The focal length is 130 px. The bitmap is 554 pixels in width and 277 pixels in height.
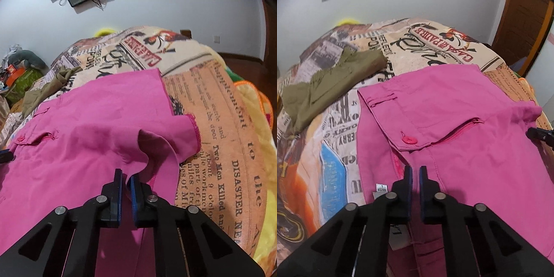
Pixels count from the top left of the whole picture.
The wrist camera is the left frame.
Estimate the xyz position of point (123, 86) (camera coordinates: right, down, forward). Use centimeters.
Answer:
(-2.7, -10.0, 23.8)

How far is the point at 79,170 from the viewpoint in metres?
0.13

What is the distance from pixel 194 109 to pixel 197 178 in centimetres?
10.4

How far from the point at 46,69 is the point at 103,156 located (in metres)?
1.88

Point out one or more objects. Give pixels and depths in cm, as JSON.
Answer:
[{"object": "pink pants", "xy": [85, 149], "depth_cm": 13.5}]

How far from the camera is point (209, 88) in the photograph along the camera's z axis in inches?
7.46

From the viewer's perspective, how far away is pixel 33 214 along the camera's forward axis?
9.7 cm

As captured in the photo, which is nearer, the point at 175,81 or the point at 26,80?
the point at 175,81

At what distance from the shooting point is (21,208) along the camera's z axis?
0.10m

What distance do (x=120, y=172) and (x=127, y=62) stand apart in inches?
11.97

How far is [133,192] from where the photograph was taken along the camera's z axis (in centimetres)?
8.6

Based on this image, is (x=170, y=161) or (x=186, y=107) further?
(x=186, y=107)

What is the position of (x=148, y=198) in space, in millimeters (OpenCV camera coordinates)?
(7, 38, 77)

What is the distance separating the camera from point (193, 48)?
0.25 meters

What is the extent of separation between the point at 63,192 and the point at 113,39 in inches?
24.77

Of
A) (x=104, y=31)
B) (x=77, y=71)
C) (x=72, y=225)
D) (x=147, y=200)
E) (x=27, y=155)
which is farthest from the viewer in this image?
(x=104, y=31)

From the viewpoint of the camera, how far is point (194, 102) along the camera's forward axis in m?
0.19

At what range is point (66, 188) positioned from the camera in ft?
0.38
